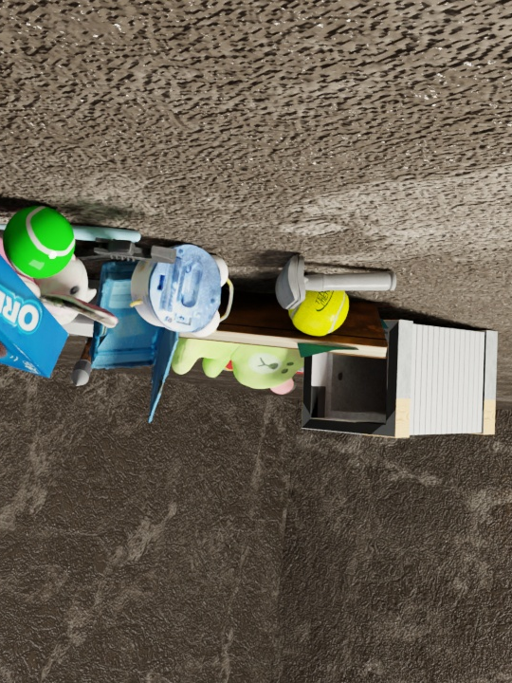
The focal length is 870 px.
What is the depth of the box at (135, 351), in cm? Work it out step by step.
Opposite edges: (112, 261), (150, 422)
Actual span ≈ 19.7 cm
Apparent span = √((150 - 112)² + (422 - 261)²) = 165 px
Distance from the camera = focal length · actual span / apparent span = 870 · 19.7 / 165 = 103.9 cm
